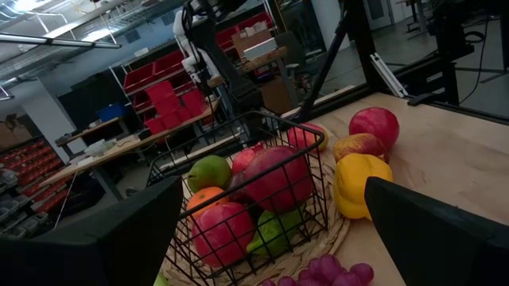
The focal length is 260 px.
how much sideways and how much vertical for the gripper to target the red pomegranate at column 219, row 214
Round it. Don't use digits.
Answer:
Five centimetres to the left, thirteen centimetres down
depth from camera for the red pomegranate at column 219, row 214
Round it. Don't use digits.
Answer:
Thirty-one centimetres
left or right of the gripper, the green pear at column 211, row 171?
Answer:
Left
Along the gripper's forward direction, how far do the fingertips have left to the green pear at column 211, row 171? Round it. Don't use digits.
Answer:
Thirty centimetres
